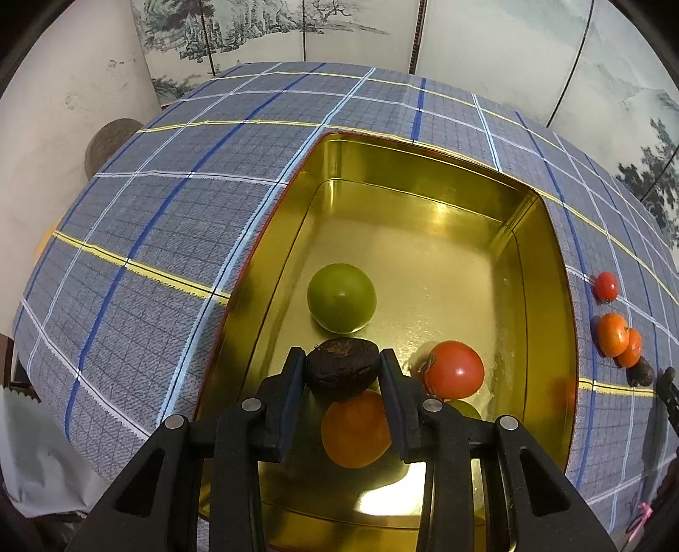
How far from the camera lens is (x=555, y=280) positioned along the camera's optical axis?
4.95 inches

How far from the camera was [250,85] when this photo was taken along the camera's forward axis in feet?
1.088

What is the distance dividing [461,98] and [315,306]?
470 mm

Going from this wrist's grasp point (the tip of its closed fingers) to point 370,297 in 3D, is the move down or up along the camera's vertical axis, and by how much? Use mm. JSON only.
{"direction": "up", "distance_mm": 30}

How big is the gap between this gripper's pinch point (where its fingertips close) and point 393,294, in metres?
0.054

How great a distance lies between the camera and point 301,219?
173mm

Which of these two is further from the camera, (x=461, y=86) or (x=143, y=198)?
(x=461, y=86)

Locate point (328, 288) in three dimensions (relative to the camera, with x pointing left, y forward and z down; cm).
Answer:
(0.6, 12.5, 0.0)

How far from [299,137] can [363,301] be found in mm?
208

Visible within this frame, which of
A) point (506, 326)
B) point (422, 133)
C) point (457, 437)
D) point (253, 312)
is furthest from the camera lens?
point (422, 133)

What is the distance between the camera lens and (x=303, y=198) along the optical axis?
0.531 feet

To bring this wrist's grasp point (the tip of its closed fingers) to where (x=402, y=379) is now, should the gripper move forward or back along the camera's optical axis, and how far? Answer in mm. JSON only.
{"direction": "back", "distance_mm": 39}

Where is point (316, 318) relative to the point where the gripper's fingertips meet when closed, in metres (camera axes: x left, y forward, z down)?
(0.013, 0.006, -0.018)

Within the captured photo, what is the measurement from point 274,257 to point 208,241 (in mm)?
74

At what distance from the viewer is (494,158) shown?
0.248m

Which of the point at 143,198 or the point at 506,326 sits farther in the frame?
the point at 143,198

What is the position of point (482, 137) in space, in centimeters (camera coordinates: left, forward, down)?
(-19.0, 27.0, -20.2)

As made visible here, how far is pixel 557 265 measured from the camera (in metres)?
0.125

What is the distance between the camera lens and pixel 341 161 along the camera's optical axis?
0.601 ft

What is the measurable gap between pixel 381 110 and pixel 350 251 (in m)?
0.237

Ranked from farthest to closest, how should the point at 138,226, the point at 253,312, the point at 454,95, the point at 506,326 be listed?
1. the point at 454,95
2. the point at 138,226
3. the point at 506,326
4. the point at 253,312

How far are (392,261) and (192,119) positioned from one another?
0.360m

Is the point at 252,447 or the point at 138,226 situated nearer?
the point at 252,447

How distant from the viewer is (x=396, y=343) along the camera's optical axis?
0.147 m

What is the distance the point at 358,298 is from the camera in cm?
12.6

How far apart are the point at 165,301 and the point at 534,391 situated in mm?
255

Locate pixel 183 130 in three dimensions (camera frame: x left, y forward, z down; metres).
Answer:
(0.217, 0.263, -0.216)
